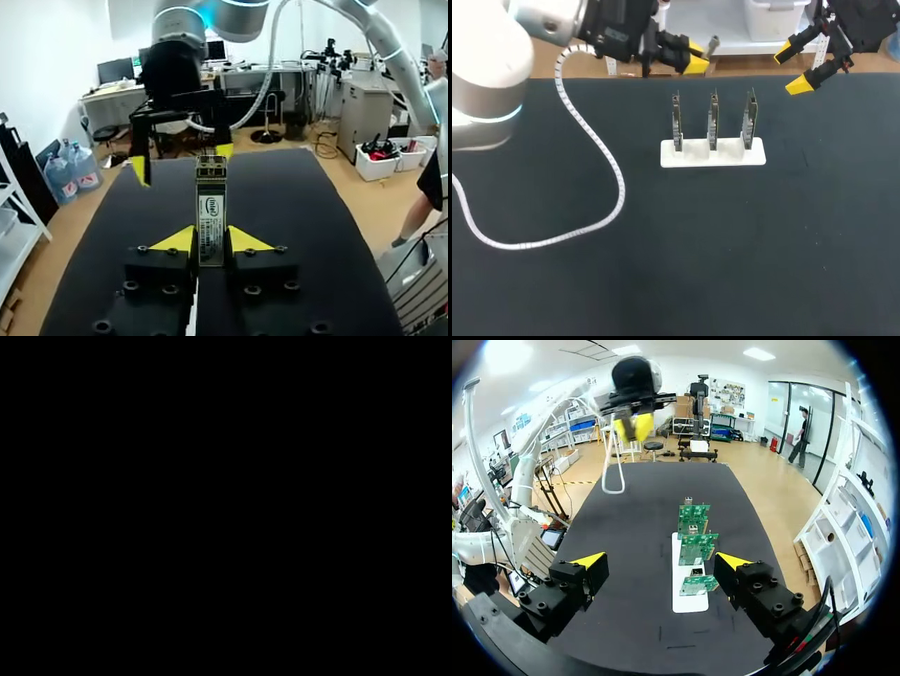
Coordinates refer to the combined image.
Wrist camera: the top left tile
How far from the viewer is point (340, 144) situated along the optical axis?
2112 mm

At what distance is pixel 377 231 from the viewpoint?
119.6 cm

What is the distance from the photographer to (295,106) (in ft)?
9.040

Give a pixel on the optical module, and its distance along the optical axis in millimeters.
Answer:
(210,204), 110 millimeters

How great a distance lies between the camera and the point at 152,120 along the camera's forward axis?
10.68 inches

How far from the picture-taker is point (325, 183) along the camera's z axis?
58.8 centimetres

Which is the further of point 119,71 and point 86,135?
point 119,71

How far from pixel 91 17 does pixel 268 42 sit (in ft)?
8.652

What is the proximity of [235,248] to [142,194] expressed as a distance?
23.21 inches

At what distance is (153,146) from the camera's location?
99.79 inches

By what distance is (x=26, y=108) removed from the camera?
4.868ft

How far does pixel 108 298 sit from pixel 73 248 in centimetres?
132.2

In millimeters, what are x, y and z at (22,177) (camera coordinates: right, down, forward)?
(-1595, 132, 1210)

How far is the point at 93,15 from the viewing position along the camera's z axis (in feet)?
7.368

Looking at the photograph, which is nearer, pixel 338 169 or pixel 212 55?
pixel 338 169

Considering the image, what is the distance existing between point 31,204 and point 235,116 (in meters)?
2.509

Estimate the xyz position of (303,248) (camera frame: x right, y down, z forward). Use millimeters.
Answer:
(171, 174, 427)

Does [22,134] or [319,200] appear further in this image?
[22,134]
